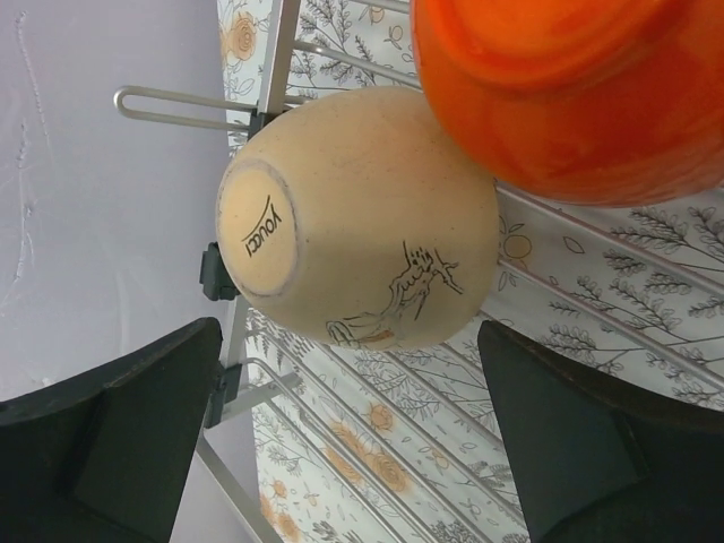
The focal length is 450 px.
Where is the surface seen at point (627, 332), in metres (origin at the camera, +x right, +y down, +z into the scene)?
(0.110, 0.022, 0.176)

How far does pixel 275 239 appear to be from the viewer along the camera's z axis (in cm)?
14.5

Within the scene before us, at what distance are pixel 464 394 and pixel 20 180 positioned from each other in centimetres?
29.9

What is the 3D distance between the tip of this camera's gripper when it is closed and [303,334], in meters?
0.024

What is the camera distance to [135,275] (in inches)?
13.37

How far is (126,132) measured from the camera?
0.314m

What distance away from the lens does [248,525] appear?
0.234 m

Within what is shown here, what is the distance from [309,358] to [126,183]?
185 mm

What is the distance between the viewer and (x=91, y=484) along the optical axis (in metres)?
0.080

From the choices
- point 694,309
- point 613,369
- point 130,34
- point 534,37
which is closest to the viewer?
point 534,37

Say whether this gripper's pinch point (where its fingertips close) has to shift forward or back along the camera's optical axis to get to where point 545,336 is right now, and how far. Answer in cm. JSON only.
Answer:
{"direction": "forward", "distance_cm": 5.0}

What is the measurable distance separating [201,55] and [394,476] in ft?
1.109

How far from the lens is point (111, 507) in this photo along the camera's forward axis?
3.38 inches

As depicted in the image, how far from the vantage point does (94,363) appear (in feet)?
1.088

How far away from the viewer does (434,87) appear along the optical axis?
0.117 meters

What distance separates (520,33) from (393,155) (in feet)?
0.194

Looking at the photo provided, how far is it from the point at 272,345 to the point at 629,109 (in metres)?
0.308

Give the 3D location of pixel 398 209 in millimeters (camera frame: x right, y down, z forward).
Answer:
(14, -20, 137)

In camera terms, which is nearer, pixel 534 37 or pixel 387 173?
pixel 534 37

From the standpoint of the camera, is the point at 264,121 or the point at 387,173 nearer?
the point at 387,173

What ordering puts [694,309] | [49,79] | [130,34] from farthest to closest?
[130,34], [49,79], [694,309]

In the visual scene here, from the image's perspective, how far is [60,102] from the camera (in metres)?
0.283

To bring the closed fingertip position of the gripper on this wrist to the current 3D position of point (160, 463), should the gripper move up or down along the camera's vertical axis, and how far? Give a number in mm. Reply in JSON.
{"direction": "down", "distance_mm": 27}

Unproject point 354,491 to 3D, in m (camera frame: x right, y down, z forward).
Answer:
(0.001, 0.154, 0.316)

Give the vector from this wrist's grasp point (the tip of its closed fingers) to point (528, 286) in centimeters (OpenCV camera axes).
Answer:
(8.1, -1.3, 5.1)

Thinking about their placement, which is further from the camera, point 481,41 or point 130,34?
point 130,34

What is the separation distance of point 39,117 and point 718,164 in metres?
0.341
